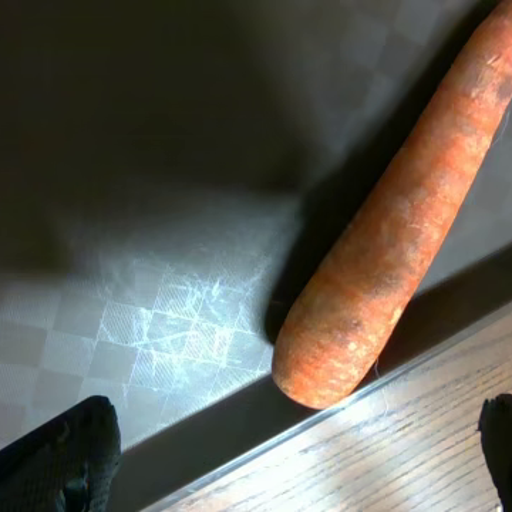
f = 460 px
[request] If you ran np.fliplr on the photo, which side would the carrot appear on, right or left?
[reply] left
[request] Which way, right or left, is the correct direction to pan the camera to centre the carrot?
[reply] right
